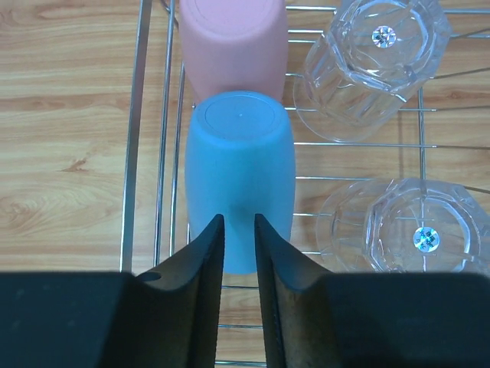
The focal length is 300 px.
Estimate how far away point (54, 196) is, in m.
0.271
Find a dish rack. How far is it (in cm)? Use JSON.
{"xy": [438, 137], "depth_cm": 27.4}
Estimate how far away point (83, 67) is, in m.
0.284
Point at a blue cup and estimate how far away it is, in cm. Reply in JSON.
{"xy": [240, 172], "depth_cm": 14.9}
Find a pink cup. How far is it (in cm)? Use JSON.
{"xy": [233, 40], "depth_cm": 14.4}
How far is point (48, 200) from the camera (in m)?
0.271
